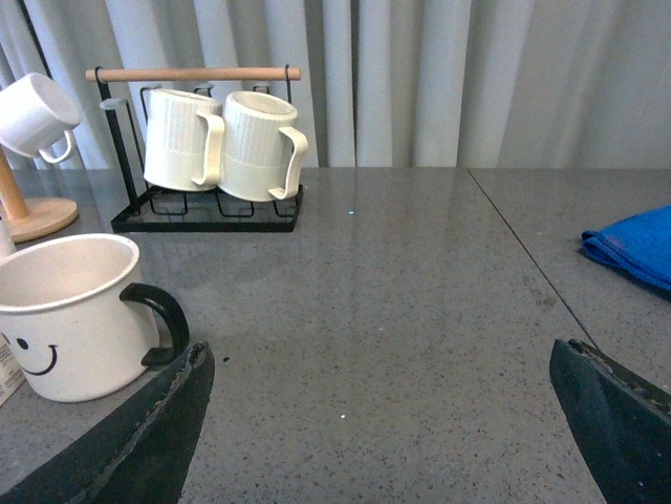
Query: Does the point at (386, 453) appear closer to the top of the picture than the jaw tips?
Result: no
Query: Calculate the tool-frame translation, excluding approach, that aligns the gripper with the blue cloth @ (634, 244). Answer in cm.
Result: 28.3 right, then 12.2 down
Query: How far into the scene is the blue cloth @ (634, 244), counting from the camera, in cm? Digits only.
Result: 40.4
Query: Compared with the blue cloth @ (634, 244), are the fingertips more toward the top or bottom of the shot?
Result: bottom
